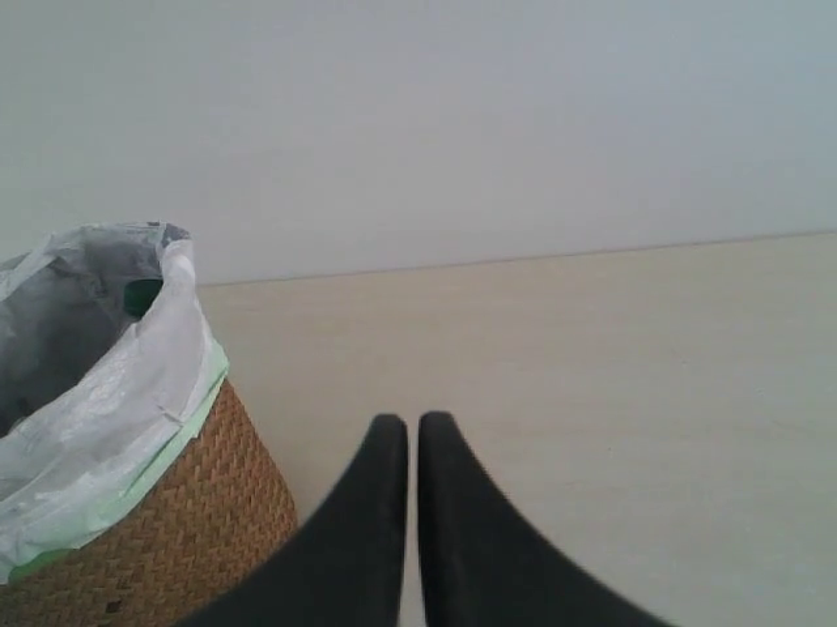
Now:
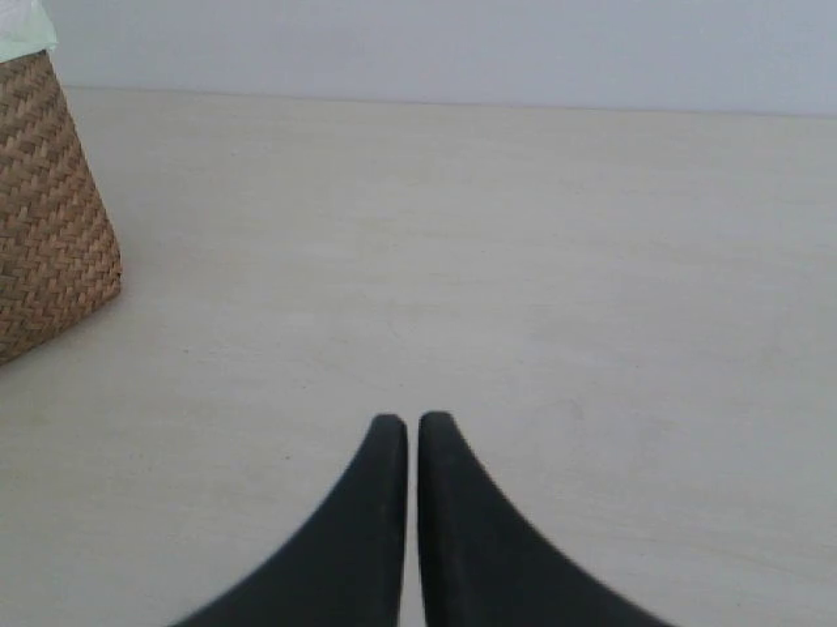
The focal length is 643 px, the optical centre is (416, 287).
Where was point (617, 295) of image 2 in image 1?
[750, 494]
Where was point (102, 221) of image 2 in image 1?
[279, 486]
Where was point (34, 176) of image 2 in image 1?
[231, 487]
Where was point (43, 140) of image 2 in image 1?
[233, 454]
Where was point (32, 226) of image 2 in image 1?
[234, 526]
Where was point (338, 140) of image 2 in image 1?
[445, 320]
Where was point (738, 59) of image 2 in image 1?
[819, 186]
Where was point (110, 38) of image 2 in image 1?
[230, 248]
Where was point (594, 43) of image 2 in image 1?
[670, 193]
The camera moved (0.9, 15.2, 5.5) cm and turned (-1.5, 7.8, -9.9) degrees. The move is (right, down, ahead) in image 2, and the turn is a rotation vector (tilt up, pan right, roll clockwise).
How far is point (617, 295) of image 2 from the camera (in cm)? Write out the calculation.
Match in image 1: (750, 494)
Lens distortion: small
With the camera's turn undone = (750, 494) rotated by (1.5, -7.8, 9.9) degrees = (608, 509)
Parallax in y = 509 - 295 = 214 px
Pixels from centre = 509 - 287 = 222 px
Depth = (focal length * move down - pixels from centre * move ahead) / parallax = (643 * 15.2 - 222 * 5.5) / 214 = (9773.6 - 1221) / 214 = 8552.6 / 214 = 40.0 cm
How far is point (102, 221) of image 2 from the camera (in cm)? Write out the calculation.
Match in image 1: (279, 486)
Lens distortion: small
With the camera's turn undone = (279, 486) rotated by (1.5, -7.8, 9.9) degrees = (153, 441)
Parallax in y = 441 - 221 = 220 px
Pixels from centre = 441 - 287 = 154 px
Depth = (focal length * move down - pixels from centre * move ahead) / parallax = (643 * 15.2 - 154 * 5.5) / 220 = (9773.6 - 847) / 220 = 8926.6 / 220 = 40.6 cm
